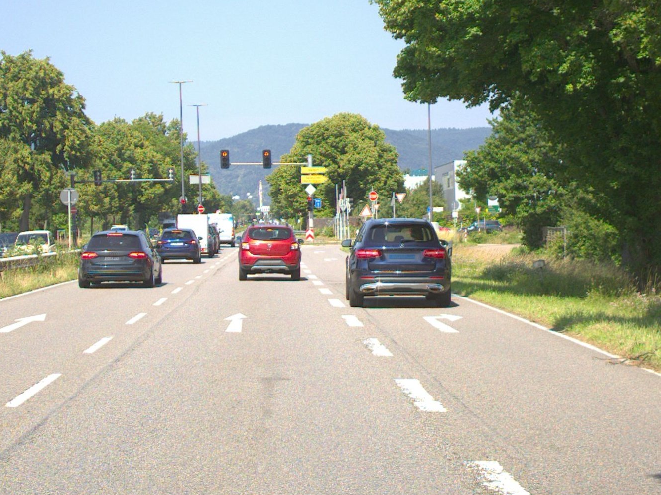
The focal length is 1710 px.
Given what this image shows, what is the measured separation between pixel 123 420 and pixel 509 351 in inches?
323

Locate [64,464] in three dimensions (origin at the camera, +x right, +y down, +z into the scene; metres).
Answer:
(-1.69, 1.37, 10.83)

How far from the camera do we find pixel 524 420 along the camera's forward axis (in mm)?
13481

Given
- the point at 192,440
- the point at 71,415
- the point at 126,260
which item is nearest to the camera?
the point at 192,440

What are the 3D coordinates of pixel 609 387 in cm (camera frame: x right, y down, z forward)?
(263, 131, 1620)

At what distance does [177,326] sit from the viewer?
25.2 m

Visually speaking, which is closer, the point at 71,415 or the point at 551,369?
the point at 71,415

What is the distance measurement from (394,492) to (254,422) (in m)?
3.40

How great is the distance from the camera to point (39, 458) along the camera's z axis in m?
11.0

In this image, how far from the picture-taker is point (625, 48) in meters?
34.4

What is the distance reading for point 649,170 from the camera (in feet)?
107

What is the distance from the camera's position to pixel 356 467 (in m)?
10.8

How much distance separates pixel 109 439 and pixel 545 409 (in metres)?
4.02

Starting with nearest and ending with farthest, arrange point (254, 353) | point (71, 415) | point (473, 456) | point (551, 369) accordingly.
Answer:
1. point (473, 456)
2. point (71, 415)
3. point (551, 369)
4. point (254, 353)

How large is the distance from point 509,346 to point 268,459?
10.7m

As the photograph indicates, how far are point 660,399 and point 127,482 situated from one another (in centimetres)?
649

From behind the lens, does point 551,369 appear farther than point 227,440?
Yes

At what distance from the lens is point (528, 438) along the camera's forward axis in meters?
12.3

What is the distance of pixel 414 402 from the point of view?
48.6ft

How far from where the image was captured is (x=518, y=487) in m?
10.0

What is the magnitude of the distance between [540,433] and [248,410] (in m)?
2.60

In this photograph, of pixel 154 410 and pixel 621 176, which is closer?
pixel 154 410

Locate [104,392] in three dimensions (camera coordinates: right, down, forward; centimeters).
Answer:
(-204, 130, 1535)
